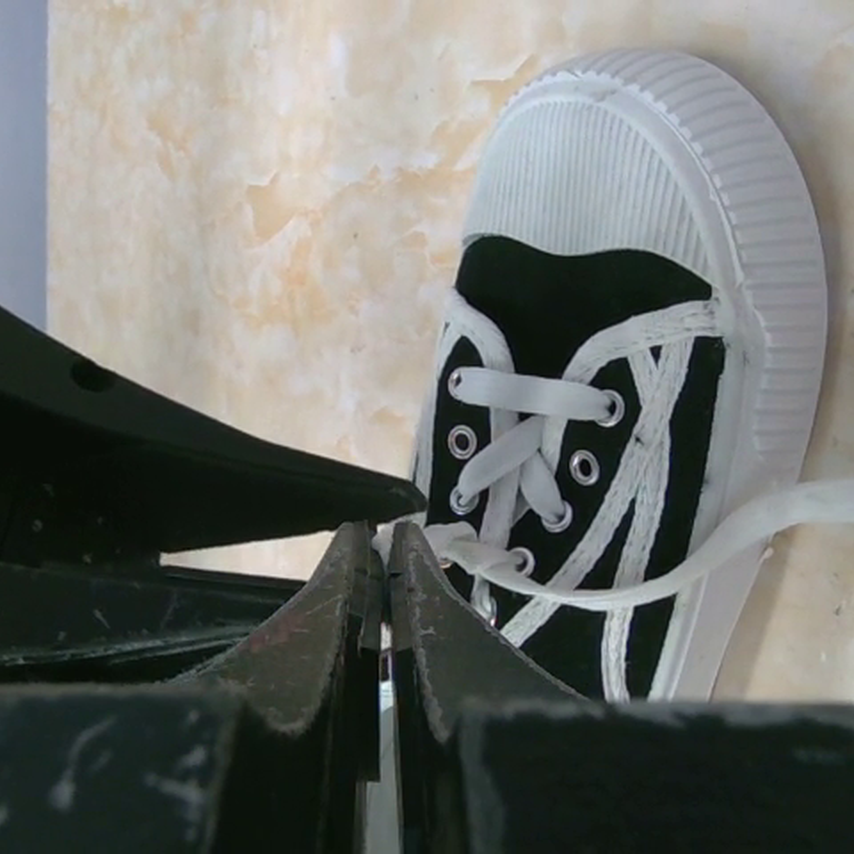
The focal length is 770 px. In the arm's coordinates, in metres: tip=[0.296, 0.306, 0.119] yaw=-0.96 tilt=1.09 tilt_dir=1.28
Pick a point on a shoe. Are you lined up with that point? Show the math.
Shoe: at (618, 413)
Spot straight below the gripper: (570, 503)
Offset right in the picture ≈ 0.012 m
Offset up in the picture ≈ 0.022 m
Picture right, in the arm's axes = (cos(yaw), sin(yaw)) = (cos(-0.96), sin(-0.96)) = (0.574, -0.819)
Picture up, in the arm's axes = (-sin(yaw), cos(yaw)) = (0.819, 0.574)
Move = offset right × picture right + offset up × picture up = 0.012 × (0.574, -0.819) + 0.022 × (0.819, 0.574) = (0.025, 0.003) m
New position = tip + move = (0.296, 0.306) + (0.025, 0.003) = (0.321, 0.309) m
Distance to move = √(0.025² + 0.003²) = 0.025 m
Lined up (within 0.02 m)? 0.025 ≥ 0.02, so no
